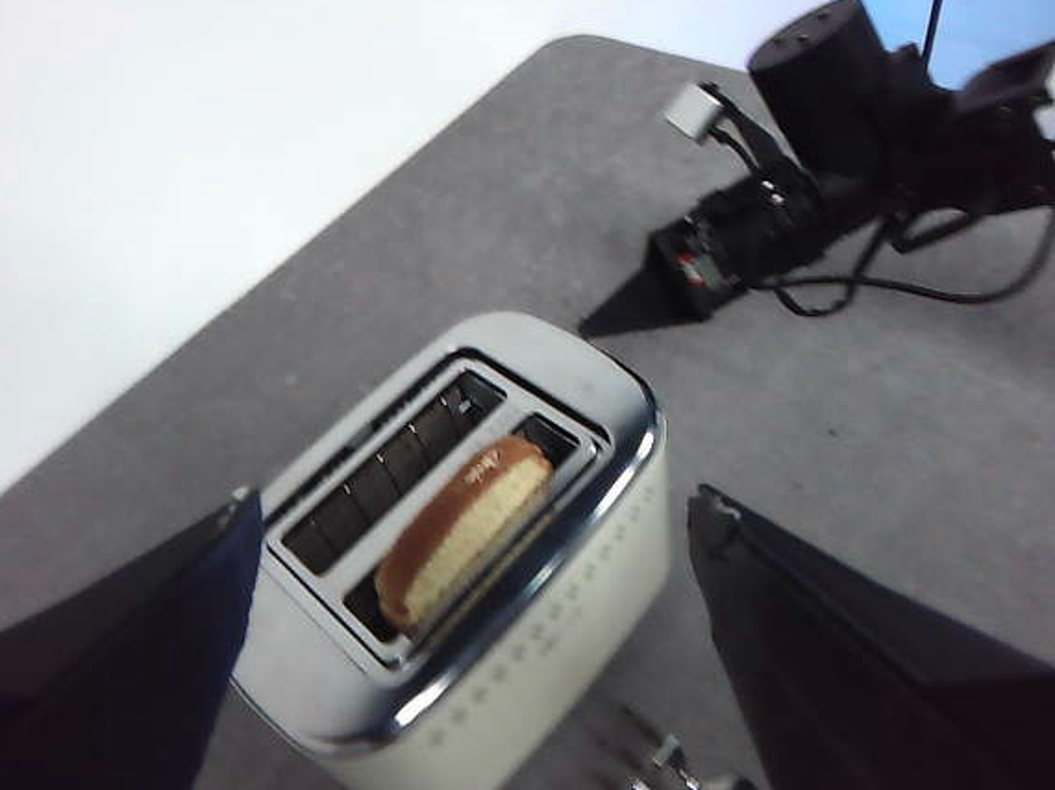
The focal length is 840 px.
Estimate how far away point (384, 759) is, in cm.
37.3
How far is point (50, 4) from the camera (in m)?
0.605
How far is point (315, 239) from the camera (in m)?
0.875
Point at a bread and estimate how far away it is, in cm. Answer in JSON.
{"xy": [463, 531], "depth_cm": 37.7}
